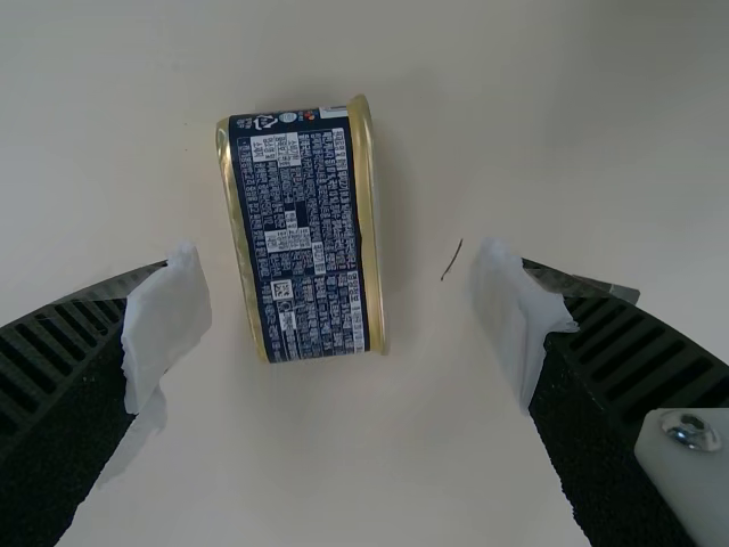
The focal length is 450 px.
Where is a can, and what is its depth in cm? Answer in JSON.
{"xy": [297, 168], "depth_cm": 14.2}
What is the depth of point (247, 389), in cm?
22.1
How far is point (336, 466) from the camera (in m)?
0.247
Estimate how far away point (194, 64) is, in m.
0.171
